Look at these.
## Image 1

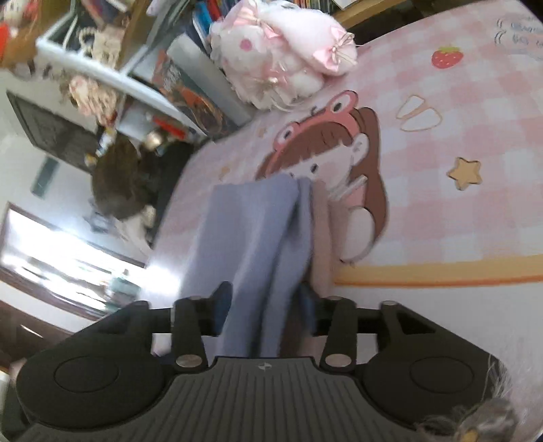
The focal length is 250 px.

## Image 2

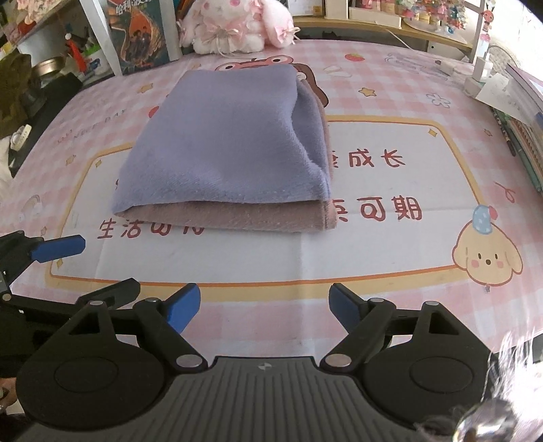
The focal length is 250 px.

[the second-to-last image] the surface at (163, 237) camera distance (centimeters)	65.3
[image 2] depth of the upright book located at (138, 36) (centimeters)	39.8
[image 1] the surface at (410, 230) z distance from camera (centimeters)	15.0
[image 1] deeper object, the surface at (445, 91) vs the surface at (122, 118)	surface at (122, 118)
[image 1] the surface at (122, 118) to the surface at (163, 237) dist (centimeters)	57.3
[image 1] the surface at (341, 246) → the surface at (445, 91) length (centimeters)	16.7
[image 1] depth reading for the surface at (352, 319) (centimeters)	7.8
